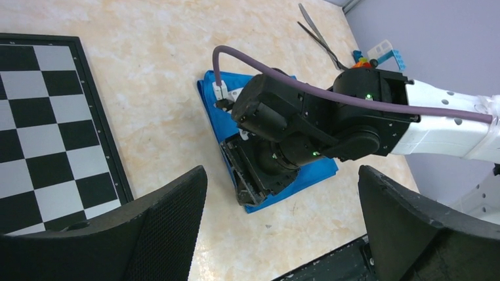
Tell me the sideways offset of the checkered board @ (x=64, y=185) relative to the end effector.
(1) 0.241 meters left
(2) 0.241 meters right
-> 1
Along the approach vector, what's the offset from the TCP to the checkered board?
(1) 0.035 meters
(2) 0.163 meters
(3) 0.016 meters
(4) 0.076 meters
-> 4
